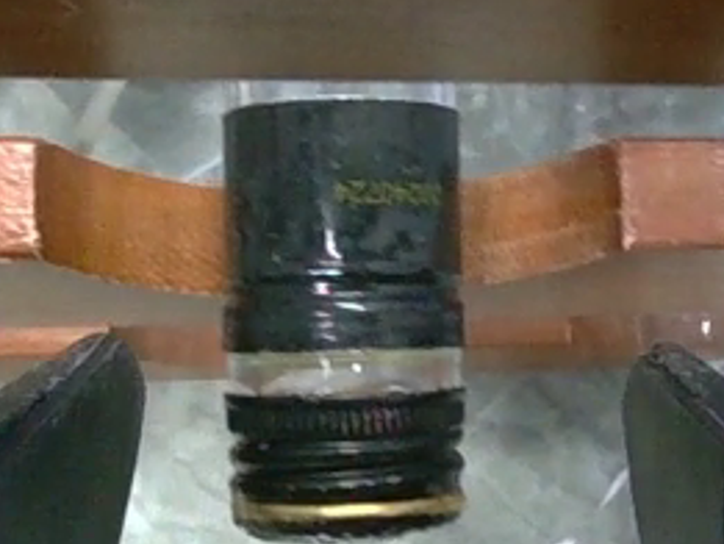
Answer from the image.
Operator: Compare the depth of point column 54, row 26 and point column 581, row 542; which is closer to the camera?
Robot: point column 54, row 26
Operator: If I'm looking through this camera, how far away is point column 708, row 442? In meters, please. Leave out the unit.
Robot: 0.104
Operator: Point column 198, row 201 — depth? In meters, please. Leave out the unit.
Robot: 0.159
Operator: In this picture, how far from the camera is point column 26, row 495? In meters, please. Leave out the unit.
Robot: 0.113
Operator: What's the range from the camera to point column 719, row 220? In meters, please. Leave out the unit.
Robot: 0.151
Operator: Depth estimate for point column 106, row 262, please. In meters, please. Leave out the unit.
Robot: 0.149
